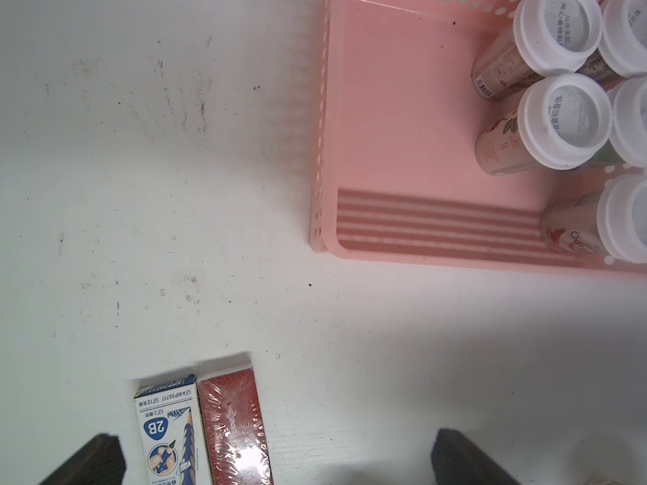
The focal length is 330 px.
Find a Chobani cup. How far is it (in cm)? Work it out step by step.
Pixel: (549, 42)
Endpoints: (512, 23), (567, 71)
Size in pixels = sqrt((567 - 512)**2 + (71 - 23)**2) = 73 px
Physical size ~ 5.9 cm
Distance = focal length * physical size / size in pixels = 330 * 5.9 / 73 = 26.7 cm
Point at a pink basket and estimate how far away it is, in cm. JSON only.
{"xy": [408, 202], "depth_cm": 32.3}
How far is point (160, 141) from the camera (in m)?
0.285
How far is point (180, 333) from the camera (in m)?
0.282
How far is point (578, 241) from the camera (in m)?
0.312
